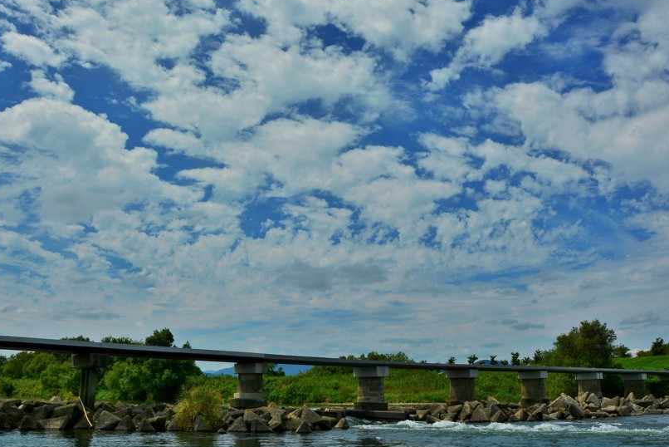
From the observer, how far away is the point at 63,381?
79.3 meters

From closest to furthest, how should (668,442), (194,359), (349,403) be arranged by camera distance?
(668,442)
(194,359)
(349,403)

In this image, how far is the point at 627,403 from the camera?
199 feet

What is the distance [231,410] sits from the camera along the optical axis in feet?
136

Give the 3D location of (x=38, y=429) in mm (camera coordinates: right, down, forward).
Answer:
(-16908, 11802, 37856)

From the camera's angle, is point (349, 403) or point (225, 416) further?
point (349, 403)

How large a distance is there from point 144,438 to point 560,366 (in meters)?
59.8

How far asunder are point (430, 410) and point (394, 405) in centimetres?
1207

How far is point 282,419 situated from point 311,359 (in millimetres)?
18623

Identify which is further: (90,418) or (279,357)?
(279,357)

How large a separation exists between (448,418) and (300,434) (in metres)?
15.2

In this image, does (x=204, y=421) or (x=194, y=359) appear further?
(x=194, y=359)

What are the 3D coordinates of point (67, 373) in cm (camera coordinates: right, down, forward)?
(-3250, 1828, 8040)

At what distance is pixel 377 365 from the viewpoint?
57676 millimetres

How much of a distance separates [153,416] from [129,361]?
90.9 ft

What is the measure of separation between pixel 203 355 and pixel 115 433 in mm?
13457

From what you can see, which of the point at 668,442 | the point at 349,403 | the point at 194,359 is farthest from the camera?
the point at 349,403

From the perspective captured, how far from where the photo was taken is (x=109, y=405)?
141 feet

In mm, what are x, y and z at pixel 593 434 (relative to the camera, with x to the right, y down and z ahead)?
(13676, 11180, 34192)

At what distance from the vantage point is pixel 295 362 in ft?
186

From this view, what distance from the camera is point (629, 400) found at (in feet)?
214

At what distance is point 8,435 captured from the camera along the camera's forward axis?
34.2m

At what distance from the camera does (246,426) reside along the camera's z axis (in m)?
37.7
